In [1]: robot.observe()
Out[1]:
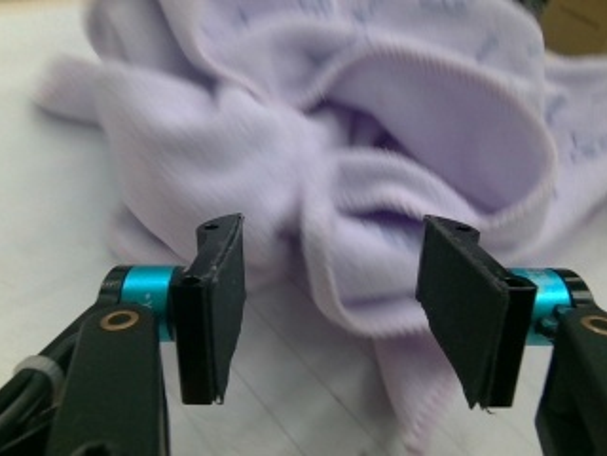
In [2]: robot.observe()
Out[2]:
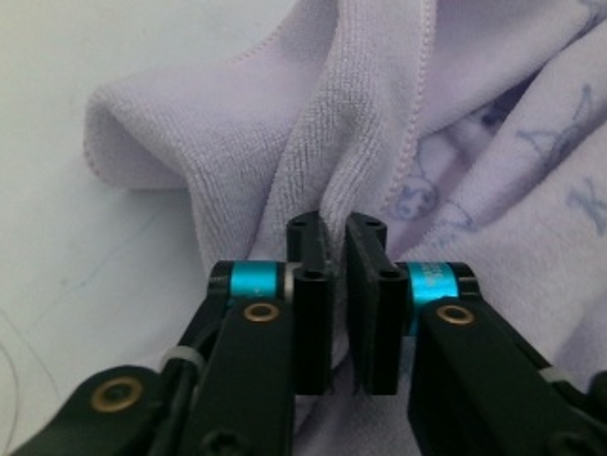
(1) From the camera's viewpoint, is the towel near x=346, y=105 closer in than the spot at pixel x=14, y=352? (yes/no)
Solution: yes
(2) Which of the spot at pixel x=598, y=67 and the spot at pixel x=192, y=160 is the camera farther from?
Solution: the spot at pixel x=598, y=67
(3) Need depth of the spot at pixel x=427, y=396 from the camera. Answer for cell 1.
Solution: 5.0 inches
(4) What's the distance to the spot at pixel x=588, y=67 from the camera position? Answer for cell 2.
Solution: 4.5 inches
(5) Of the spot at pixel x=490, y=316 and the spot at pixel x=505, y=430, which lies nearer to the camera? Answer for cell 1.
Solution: the spot at pixel x=490, y=316
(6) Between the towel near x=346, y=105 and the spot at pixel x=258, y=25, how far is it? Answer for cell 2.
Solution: 4.2 inches
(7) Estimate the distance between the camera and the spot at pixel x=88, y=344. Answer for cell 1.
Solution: 2.5 inches
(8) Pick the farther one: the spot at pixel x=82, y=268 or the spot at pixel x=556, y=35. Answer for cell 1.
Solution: the spot at pixel x=556, y=35
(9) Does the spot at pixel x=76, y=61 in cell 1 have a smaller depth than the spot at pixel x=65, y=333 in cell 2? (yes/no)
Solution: no
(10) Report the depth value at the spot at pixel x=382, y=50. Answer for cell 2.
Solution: 3.7 inches
